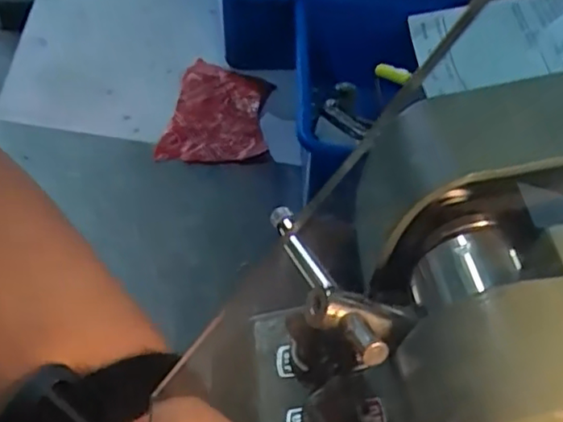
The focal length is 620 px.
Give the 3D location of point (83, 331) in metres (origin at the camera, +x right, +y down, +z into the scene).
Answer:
(-0.063, 0.038, 0.196)

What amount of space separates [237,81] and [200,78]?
2.5cm

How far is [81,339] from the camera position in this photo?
19.2 cm

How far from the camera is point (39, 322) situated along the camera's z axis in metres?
0.196

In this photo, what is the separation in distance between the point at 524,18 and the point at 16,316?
33.9 cm

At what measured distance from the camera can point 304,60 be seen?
413mm

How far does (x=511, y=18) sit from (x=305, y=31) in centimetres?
12.5

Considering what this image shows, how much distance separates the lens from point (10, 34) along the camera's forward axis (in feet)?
6.642

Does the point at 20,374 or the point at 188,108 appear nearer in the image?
the point at 20,374

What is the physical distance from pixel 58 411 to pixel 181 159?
0.710ft

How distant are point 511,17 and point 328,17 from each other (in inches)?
4.42

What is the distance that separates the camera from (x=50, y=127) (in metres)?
0.385

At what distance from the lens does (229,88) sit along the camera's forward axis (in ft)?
1.380

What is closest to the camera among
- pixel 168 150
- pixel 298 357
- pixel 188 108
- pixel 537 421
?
pixel 537 421

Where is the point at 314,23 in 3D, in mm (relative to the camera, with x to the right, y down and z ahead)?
(20, -115, 385)

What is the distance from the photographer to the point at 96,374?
0.590 ft

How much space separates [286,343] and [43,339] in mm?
79

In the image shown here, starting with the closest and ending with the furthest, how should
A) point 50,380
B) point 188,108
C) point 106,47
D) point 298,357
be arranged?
point 50,380, point 298,357, point 188,108, point 106,47

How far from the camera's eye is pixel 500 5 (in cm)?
38.3

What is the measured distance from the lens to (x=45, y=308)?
0.658 feet

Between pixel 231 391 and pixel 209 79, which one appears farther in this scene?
pixel 209 79

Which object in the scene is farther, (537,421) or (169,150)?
(169,150)

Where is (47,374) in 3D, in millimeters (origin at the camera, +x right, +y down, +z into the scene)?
(-69, 48, 179)
